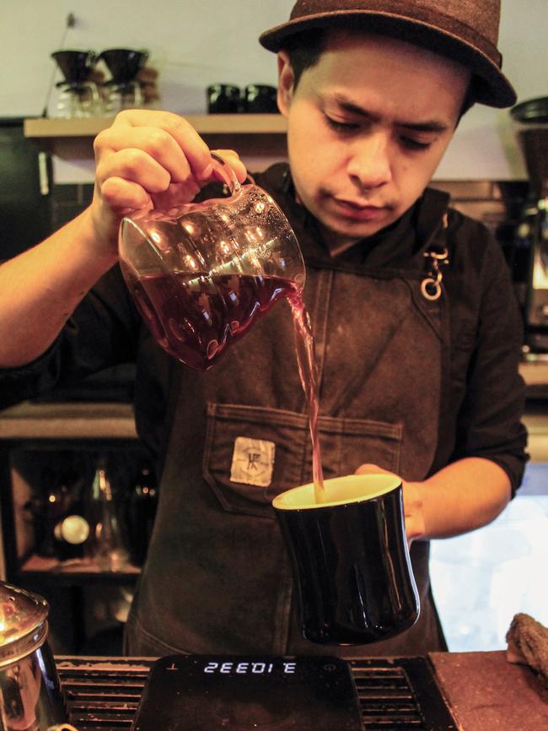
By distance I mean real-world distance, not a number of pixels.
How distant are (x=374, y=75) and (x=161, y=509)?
0.72m

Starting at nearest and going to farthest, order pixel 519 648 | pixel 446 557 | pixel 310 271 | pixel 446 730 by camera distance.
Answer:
pixel 446 730
pixel 519 648
pixel 310 271
pixel 446 557

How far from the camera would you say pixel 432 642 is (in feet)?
3.66

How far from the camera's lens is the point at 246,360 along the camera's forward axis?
105 cm

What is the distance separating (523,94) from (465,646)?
1850 mm

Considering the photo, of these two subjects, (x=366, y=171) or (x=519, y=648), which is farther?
(x=366, y=171)

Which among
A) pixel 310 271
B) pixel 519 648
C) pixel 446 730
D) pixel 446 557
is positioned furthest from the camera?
pixel 446 557

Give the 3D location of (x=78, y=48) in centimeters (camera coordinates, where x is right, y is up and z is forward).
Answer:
(-69, 112, 238)

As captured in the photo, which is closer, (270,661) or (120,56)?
(270,661)

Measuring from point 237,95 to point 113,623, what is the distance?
1841mm

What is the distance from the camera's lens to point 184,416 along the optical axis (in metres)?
1.06

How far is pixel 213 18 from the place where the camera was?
2.35m

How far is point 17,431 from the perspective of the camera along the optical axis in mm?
1889

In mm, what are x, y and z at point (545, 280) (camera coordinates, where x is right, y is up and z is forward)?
(839, 262, 2084)

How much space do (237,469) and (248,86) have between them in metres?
1.58

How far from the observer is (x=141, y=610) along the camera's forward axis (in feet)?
3.66

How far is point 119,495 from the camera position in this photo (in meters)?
2.07

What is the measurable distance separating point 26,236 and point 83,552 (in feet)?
3.75

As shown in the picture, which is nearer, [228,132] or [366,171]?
[366,171]

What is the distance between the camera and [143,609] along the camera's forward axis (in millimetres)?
1105

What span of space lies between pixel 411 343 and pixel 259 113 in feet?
4.44

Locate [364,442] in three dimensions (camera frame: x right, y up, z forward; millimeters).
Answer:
(140, -119, 1037)

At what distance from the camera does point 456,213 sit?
1.18 m
